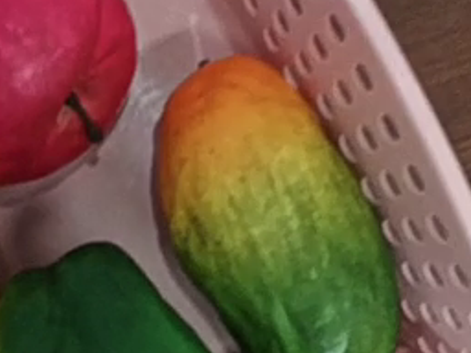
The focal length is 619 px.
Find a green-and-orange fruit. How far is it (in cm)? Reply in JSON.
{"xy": [284, 247], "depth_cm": 16.9}
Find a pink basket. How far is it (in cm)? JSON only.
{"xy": [438, 157], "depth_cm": 14.1}
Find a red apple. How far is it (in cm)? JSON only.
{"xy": [8, 54], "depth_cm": 14.9}
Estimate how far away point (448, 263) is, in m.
0.157
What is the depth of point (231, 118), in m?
0.175
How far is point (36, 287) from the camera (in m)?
0.174
